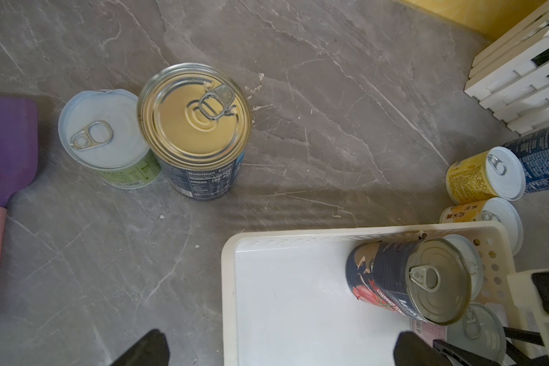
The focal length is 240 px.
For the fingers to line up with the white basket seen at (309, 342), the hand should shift 3.9cm to the right.
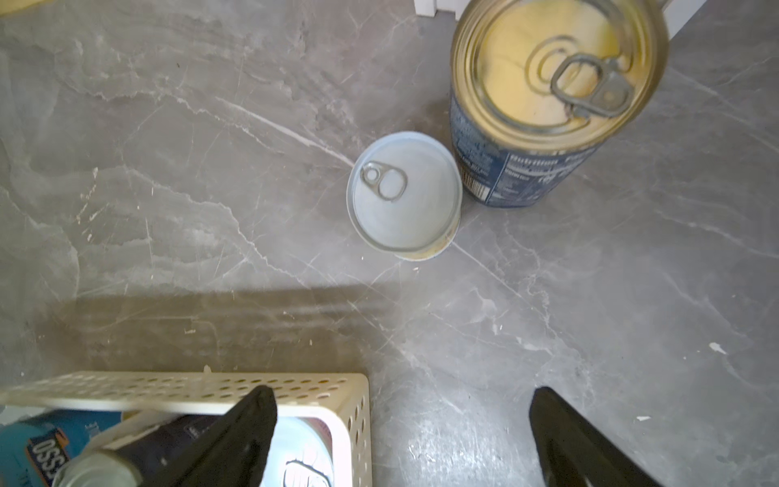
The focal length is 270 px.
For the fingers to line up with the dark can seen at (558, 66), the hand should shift 7.1cm to the right.
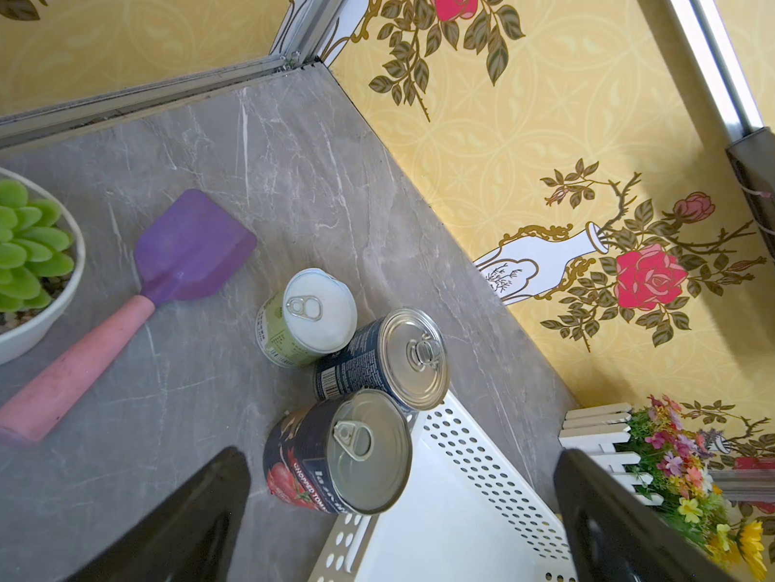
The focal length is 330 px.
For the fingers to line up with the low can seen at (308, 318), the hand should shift 7.7cm to the left.
